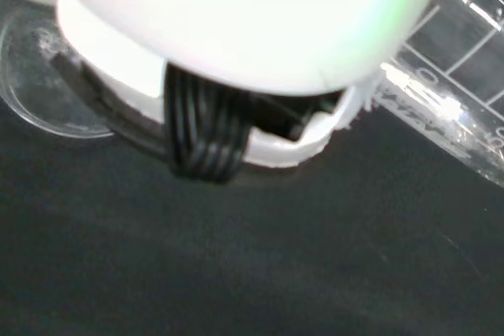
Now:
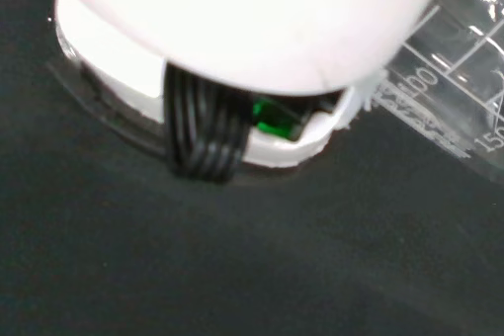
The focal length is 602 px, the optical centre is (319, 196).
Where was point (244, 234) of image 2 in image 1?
[209, 266]
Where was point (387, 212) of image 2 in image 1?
[367, 229]
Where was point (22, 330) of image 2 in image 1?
out of view
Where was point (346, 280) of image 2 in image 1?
[324, 306]
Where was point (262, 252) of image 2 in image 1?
[229, 284]
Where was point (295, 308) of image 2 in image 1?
out of view
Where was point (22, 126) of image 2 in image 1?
out of view
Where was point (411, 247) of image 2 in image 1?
[395, 264]
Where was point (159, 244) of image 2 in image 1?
[114, 285]
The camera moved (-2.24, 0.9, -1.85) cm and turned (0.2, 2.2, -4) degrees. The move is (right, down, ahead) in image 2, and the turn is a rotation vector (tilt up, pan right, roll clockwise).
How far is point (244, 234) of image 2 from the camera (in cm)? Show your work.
Same point in image 1: (209, 266)
Lens distortion: small
With the camera's turn undone = (209, 266) rotated by (-0.2, -2.2, 4) degrees = (180, 260)
Disparity in x = 180 - 244 = -64 px
Pixels from centre = 180 - 319 = -139 px
Depth = (focal length * move right - pixels from centre * move ahead) / disparity = (602 * (-2.24) - (-139) * (-1.85)) / (-64) = (-1348.48 - 257.15) / (-64) = -1605.63 / (-64) = 25.1 cm
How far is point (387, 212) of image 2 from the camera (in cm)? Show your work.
Same point in image 1: (367, 229)
Lens distortion: small
With the camera's turn undone = (367, 229) rotated by (-0.2, -2.2, 4) degrees = (341, 233)
Disparity in x = 341 - 387 = -46 px
Pixels from centre = 341 - 319 = 22 px
Depth = (focal length * move right - pixels from centre * move ahead) / disparity = (602 * (-2.24) - 22 * (-1.85)) / (-46) = (-1348.48 - (-40.7)) / (-46) = -1307.78 / (-46) = 28.4 cm
